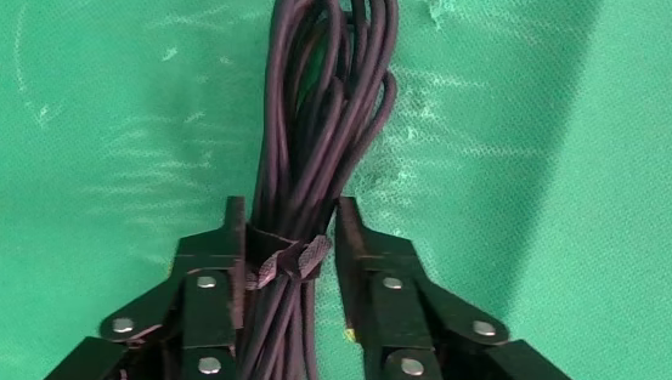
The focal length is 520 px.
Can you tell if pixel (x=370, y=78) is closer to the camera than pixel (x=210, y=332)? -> No.
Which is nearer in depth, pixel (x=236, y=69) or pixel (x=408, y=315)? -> pixel (x=408, y=315)
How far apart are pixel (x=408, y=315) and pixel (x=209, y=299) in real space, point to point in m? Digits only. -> 0.041
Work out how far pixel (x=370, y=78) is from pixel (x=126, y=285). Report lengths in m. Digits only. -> 0.120
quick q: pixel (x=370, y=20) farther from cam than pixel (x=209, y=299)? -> Yes.
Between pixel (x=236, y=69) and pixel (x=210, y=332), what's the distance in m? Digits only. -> 0.105
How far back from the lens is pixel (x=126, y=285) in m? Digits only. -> 0.192
